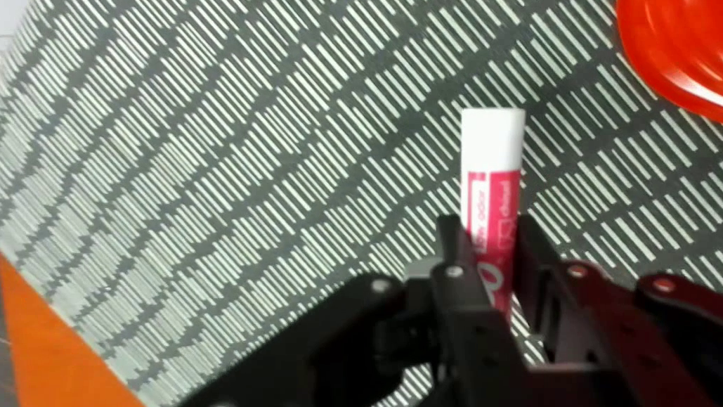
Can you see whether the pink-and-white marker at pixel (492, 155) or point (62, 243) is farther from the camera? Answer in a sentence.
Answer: Ranking the pink-and-white marker at pixel (492, 155) and point (62, 243) by depth, the farther comes out as point (62, 243).
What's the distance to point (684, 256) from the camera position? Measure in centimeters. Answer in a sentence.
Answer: Point (684, 256) appears at a camera distance of 24.9 cm.
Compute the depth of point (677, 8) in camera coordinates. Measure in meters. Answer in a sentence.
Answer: From where the picture was taken, point (677, 8) is about 0.204 m away.
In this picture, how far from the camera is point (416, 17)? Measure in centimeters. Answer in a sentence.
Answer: Seen from the camera, point (416, 17) lies at a depth of 25.6 cm.
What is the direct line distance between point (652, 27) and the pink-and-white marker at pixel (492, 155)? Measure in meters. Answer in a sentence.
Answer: Between point (652, 27) and the pink-and-white marker at pixel (492, 155), the distance is 0.123 m.
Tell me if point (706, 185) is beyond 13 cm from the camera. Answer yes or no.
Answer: Yes.
